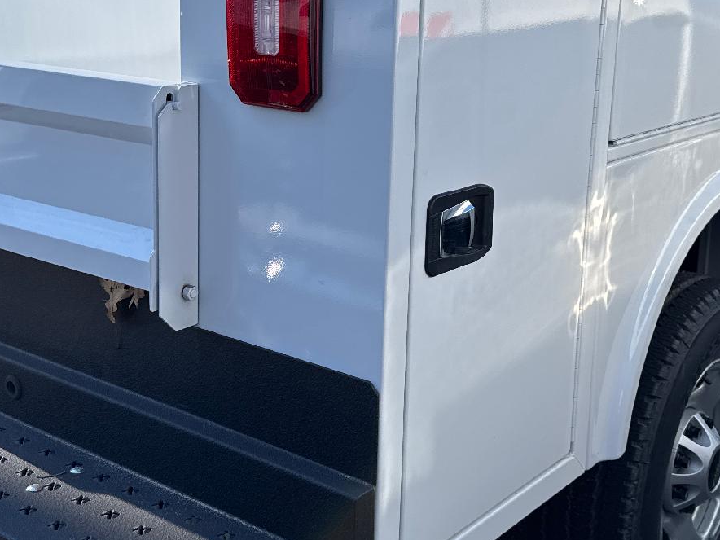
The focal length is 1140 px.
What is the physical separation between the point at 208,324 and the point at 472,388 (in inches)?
17.6

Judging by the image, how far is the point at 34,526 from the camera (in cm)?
197

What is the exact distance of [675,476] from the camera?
2.66 meters

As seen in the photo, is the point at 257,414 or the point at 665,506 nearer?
the point at 257,414

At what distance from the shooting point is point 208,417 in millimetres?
1995

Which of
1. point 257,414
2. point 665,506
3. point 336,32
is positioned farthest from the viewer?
point 665,506

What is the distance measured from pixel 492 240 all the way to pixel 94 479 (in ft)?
2.81

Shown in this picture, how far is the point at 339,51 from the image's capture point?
1614mm

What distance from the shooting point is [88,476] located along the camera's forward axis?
212 cm

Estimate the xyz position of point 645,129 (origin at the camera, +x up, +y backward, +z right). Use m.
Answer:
(0.28, -2.25, 0.57)

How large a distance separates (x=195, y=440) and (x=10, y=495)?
361 millimetres

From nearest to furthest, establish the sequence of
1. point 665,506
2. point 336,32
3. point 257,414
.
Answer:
point 336,32 < point 257,414 < point 665,506

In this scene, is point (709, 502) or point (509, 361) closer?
point (509, 361)

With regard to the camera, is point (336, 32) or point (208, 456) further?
point (208, 456)

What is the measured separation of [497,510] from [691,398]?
2.76ft

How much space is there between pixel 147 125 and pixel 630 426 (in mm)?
1203

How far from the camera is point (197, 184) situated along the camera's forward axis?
1.84 meters

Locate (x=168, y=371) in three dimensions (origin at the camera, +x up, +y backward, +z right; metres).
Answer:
(-0.18, -2.04, -0.34)

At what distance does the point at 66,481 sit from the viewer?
2.10 metres

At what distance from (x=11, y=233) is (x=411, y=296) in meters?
0.86

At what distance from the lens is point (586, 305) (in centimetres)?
215

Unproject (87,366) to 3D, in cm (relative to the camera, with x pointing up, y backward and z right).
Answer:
(-18, -218, -51)

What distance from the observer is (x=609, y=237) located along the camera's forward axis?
218 cm
